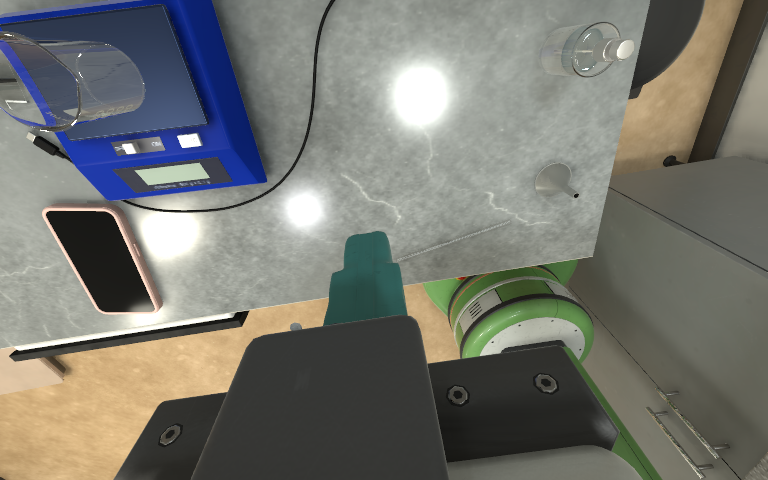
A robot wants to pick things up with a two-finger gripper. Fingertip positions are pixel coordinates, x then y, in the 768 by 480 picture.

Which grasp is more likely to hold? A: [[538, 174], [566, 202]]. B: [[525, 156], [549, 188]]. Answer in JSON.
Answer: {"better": "A", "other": "finger_hits_object"}

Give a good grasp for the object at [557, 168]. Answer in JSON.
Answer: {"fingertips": [[555, 161], [561, 206]]}

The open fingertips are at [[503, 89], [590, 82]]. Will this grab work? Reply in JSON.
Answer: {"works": false, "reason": "slips"}

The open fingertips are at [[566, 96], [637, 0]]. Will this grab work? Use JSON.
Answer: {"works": true}

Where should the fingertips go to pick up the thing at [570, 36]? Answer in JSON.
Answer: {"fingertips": [[584, 89], [606, 8]]}

